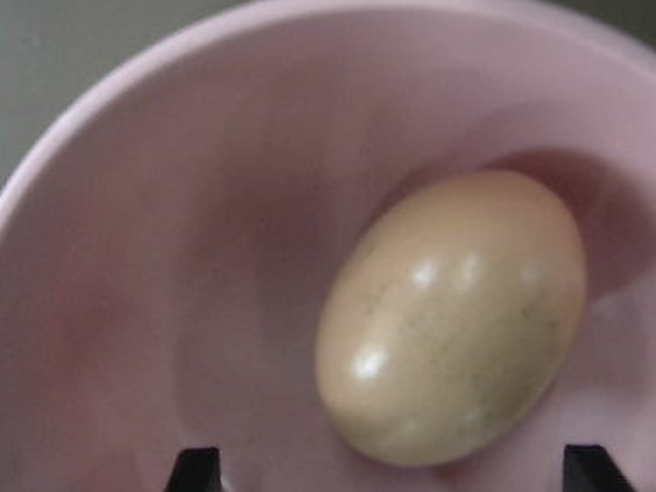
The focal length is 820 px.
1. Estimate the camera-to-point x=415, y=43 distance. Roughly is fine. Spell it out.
Twelve centimetres
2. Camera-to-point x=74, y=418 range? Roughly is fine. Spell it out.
Fifteen centimetres
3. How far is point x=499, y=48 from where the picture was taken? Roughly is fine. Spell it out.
Twelve centimetres
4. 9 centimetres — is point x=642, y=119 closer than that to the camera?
No
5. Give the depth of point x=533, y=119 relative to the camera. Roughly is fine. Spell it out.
Fourteen centimetres
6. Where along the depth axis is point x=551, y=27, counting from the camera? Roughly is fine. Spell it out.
Eleven centimetres
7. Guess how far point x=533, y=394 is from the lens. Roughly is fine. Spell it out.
Fourteen centimetres
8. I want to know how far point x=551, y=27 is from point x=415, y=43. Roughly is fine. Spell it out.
Two centimetres
